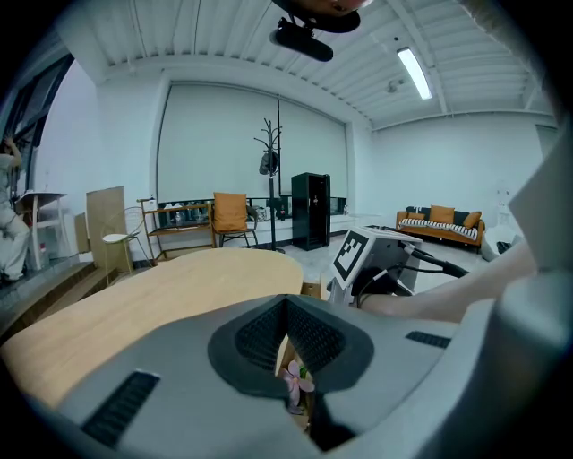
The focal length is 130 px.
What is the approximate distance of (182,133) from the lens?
1287mm

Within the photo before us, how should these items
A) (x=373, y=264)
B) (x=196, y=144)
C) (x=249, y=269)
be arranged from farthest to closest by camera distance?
(x=196, y=144) → (x=249, y=269) → (x=373, y=264)

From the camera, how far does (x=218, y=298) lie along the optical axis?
0.254 metres

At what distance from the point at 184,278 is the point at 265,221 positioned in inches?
66.74

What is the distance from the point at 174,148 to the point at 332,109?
287.1 cm

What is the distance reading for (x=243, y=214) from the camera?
1528 mm

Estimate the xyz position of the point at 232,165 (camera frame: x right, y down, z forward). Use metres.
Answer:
(-0.726, -0.880, 1.692)

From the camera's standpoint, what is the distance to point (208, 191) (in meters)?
1.604

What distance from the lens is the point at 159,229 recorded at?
1.195 metres

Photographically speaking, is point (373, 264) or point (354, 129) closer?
point (373, 264)

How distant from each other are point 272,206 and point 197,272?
1377mm

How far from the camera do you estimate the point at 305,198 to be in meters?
1.738

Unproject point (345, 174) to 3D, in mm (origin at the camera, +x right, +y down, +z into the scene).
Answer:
(1343, -1237, 2773)

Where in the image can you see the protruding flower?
[294, 384]

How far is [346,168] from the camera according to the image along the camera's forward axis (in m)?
2.772

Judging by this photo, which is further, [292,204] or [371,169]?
[371,169]

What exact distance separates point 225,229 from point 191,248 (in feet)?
1.756

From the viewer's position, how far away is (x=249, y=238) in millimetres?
1799
